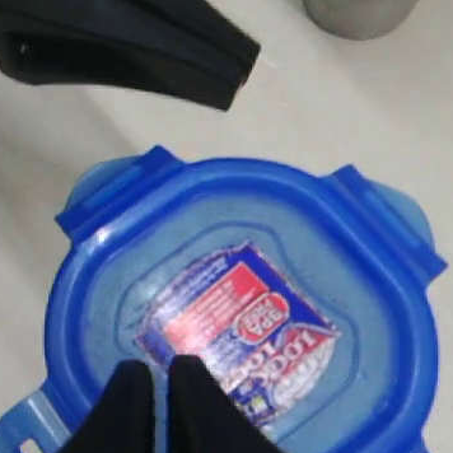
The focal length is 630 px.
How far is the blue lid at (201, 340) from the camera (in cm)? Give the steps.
Real span ≈ 8.4 cm
Opposite edges: (45, 326), (438, 363)
Span in the image = √((438 - 45)² + (363 - 326)²) = 395 px
Distance = focal length × real span / span in the image = 630 × 8.4 / 395 = 13.4 cm
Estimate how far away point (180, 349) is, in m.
0.136
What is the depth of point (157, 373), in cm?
13.6
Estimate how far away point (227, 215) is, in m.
0.143
